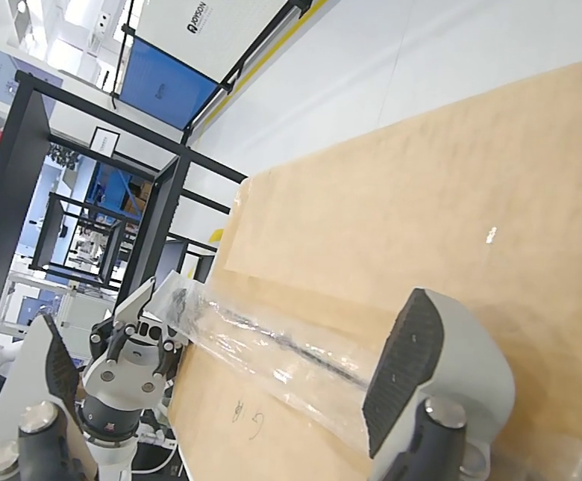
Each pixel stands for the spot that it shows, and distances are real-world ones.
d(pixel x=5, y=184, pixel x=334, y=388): 32 in.
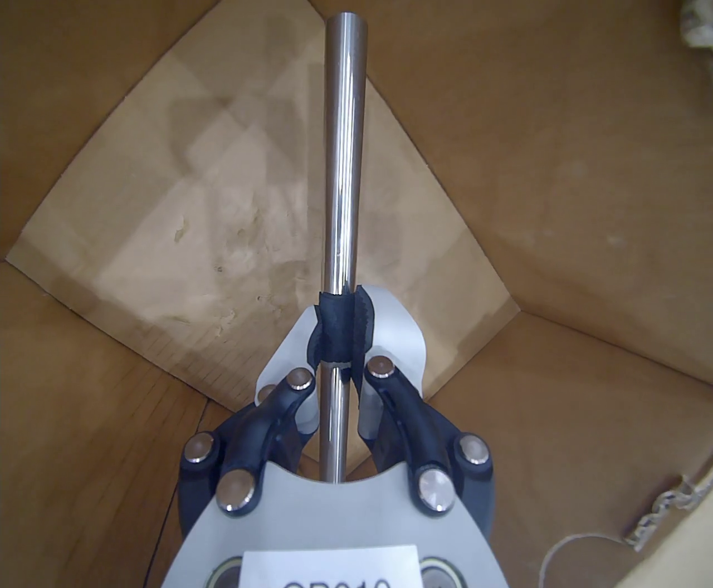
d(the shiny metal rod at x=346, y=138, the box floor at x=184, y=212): 5 in.
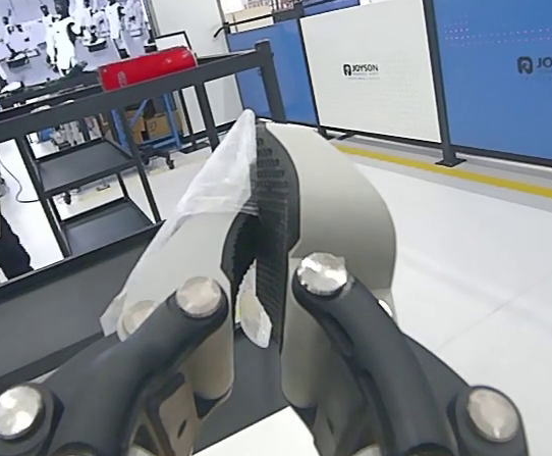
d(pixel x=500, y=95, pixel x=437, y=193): 23 in.
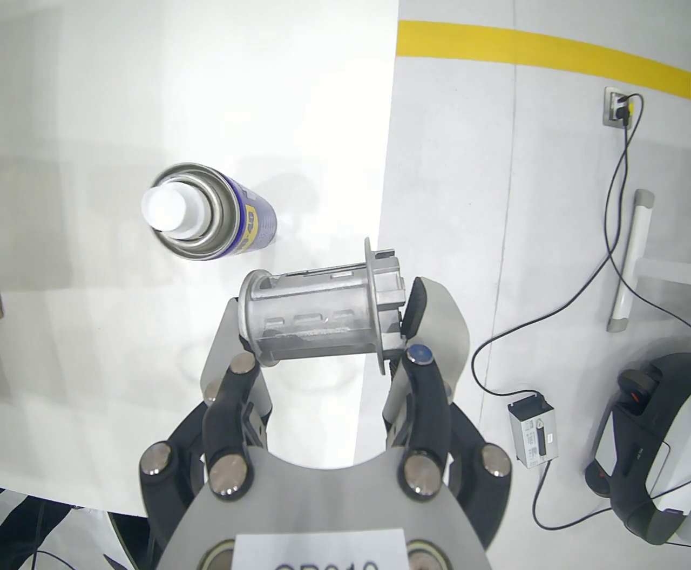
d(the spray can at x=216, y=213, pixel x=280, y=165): 4 in.
